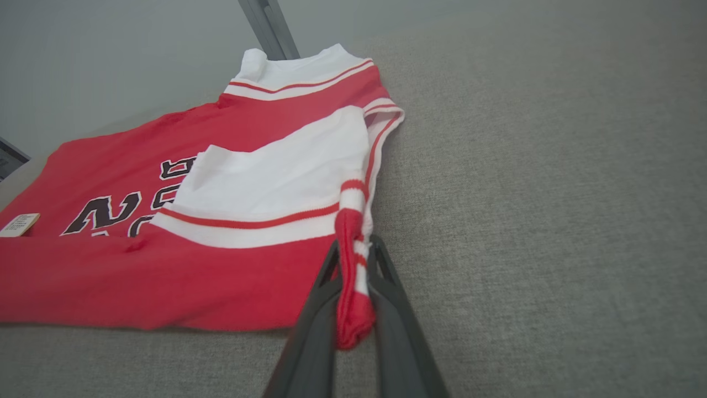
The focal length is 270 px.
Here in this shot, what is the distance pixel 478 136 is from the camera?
0.17 meters

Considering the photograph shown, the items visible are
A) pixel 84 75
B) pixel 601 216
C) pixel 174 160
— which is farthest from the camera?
pixel 84 75

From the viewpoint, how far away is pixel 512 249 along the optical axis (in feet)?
0.42

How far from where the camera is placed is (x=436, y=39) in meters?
0.27

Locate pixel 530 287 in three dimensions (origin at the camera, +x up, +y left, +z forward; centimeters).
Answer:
(-2.8, -7.8, 11.8)

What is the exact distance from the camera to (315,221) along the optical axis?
14.0 cm

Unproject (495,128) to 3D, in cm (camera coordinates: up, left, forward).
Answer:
(5.9, -9.0, 17.0)

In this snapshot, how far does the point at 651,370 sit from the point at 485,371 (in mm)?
60

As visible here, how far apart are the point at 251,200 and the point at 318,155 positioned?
4.9 cm

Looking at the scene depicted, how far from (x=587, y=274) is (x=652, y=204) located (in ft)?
0.17

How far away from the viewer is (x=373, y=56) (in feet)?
0.90

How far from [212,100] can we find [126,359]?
255 mm

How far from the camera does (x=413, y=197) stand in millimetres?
155

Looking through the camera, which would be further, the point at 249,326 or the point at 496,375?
the point at 249,326

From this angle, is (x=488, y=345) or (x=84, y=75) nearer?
(x=488, y=345)

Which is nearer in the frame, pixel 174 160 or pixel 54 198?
pixel 174 160

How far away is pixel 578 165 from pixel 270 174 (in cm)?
17.5

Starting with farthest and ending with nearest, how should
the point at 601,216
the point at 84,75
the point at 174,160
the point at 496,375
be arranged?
the point at 84,75, the point at 174,160, the point at 601,216, the point at 496,375

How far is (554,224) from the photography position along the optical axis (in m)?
0.13

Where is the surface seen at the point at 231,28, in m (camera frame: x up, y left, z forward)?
(0.412, 0.258, 0.568)

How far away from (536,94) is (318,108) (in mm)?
150

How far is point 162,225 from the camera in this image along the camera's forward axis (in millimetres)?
168

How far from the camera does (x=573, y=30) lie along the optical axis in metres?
0.22
